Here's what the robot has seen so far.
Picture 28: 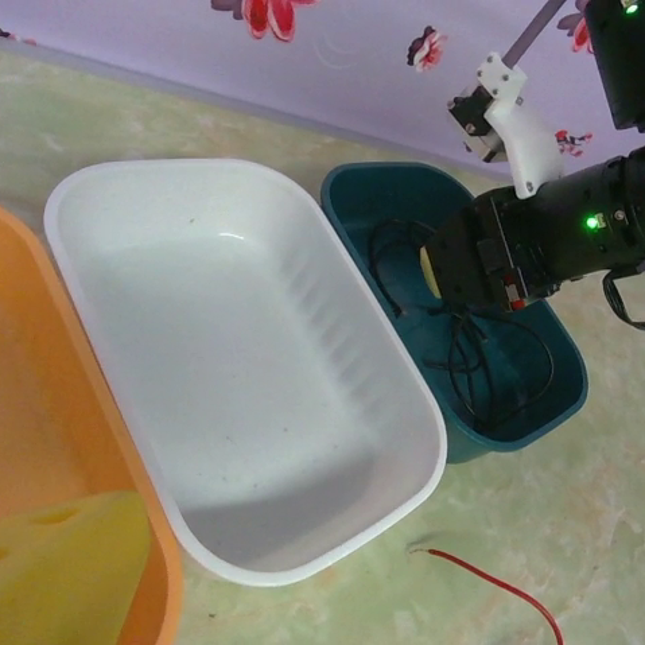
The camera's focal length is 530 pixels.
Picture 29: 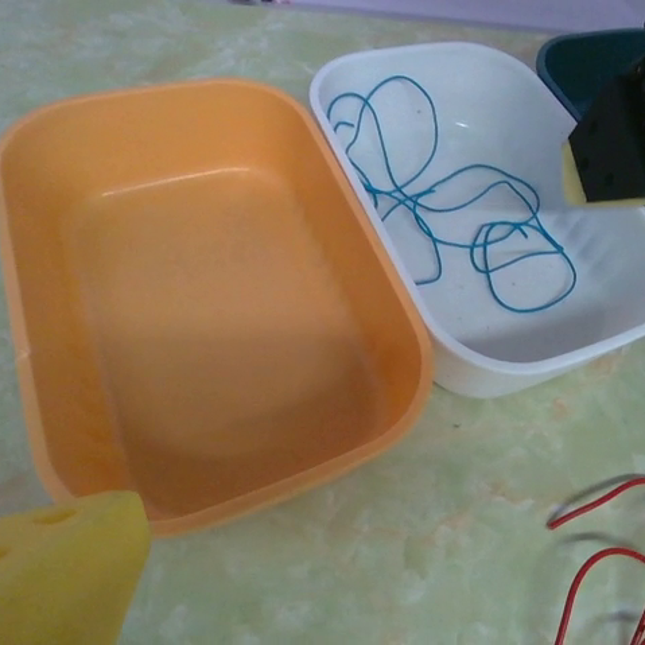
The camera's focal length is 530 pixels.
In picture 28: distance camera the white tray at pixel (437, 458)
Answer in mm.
About 302 millimeters from the camera.
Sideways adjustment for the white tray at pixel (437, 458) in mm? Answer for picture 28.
About 15 millimeters right, I think.
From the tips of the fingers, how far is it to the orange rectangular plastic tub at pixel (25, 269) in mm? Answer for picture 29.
Around 229 millimeters to the orange rectangular plastic tub at pixel (25, 269).
